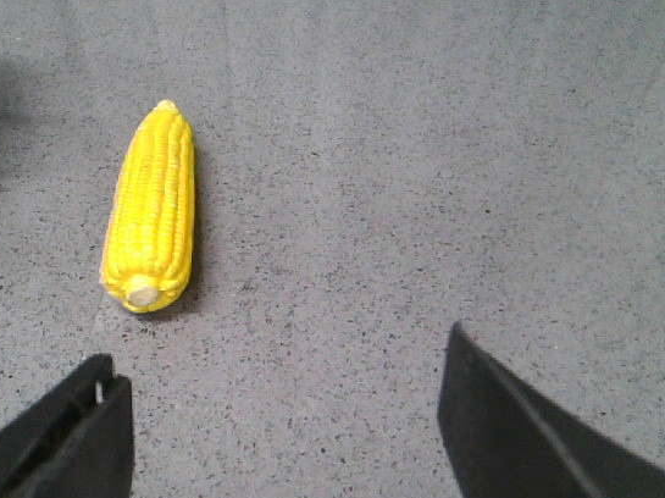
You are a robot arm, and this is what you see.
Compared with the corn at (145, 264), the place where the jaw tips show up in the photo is lower.
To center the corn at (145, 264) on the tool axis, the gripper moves 0.069 m to the left and 0.055 m down.
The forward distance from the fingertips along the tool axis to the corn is 0.185 m.
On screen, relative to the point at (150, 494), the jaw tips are higher.
